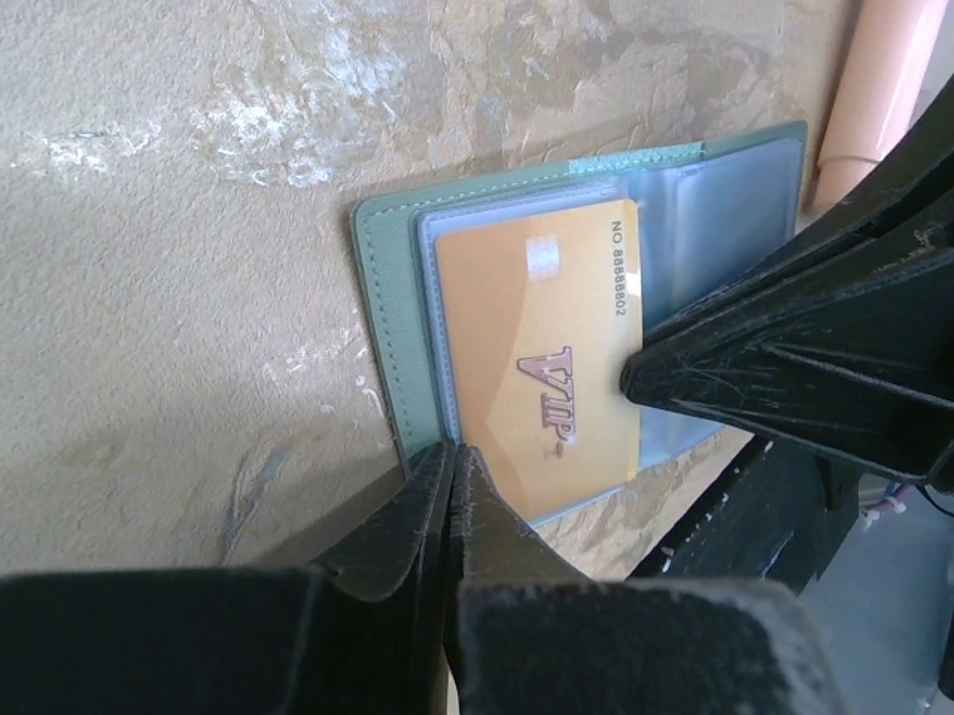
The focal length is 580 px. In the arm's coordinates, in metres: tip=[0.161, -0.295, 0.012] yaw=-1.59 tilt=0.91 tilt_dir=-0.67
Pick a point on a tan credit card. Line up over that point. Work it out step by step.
Tan credit card: pixel (538, 289)
Spot straight below the gripper: (442, 452)
Error right in the image ≈ 0.017 m
Error up in the image ≈ 0.042 m
Image right, in the arm's axes = (cos(yaw), sin(yaw)) = (cos(-1.59), sin(-1.59)) = (-0.019, -1.000)
Image up, in the arm's axes = (-sin(yaw), cos(yaw)) = (1.000, -0.019)
Move = error right × image right + error up × image up = 0.017 × (-0.019, -1.000) + 0.042 × (1.000, -0.019) = (0.042, -0.018) m
New position = tip + move = (0.161, -0.295) + (0.042, -0.018) = (0.203, -0.313) m
Length of the move = √(0.042² + (-0.018)²) = 0.046 m
Lined up before moving (within 0.02 m)? 0.046 ≥ 0.02, so no
